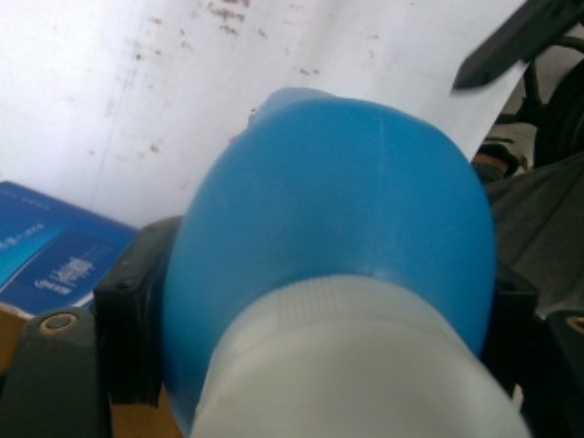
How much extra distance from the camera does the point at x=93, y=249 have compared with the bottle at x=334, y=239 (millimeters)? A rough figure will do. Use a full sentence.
Compared with the bottle at x=334, y=239, the point at x=93, y=249 is farther from the lens by 224 millimeters.
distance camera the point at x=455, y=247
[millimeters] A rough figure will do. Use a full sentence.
In this image, the depth of the point at x=455, y=247 is roughly 79 millimeters.
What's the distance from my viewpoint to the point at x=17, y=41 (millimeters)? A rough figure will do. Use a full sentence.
The photo places the point at x=17, y=41 at a depth of 311 millimeters.
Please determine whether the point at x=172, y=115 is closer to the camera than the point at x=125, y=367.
no
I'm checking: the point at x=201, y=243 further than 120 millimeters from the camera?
no
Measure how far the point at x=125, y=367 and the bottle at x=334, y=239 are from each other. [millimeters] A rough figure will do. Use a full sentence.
Measured point to point, the point at x=125, y=367 and the bottle at x=334, y=239 are 49 millimeters apart.
